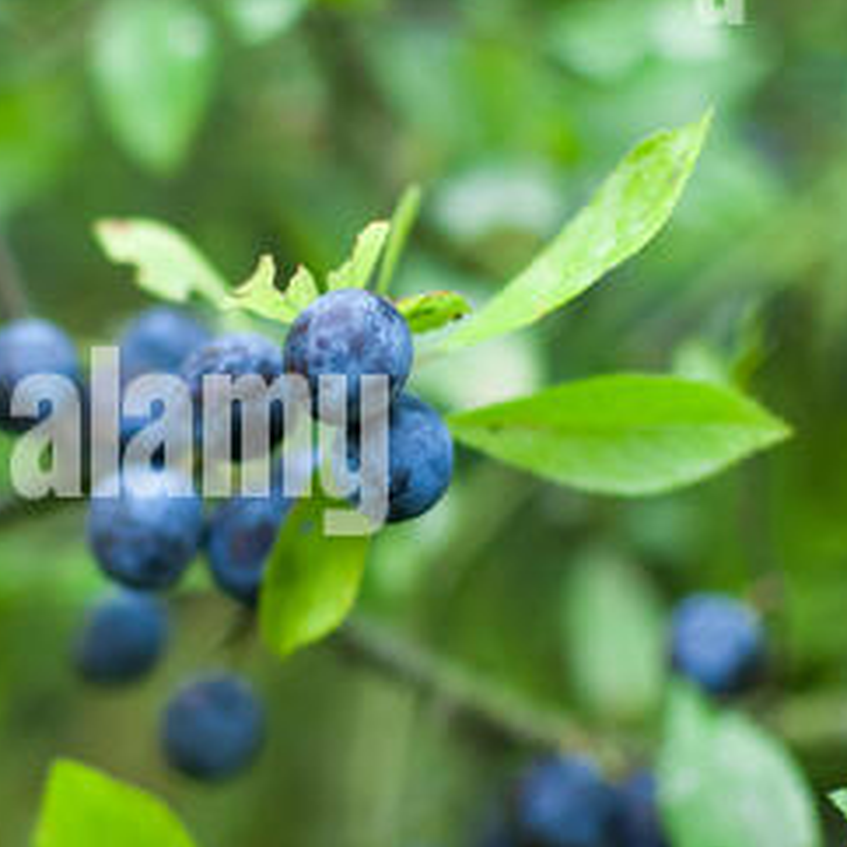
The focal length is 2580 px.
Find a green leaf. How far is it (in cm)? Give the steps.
Location: (624, 432)
Endpoints: (453, 432), (789, 428)
Size in pixels = √((789 - 453)² + (432 - 428)²) = 336 px
Actual size ≈ 3.0 cm
Depth = focal length × actual size / size in pixels = 2580 × 3.0 / 336 = 23.0 cm
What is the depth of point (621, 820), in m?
0.282
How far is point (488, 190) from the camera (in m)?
0.313
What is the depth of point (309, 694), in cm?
39.7
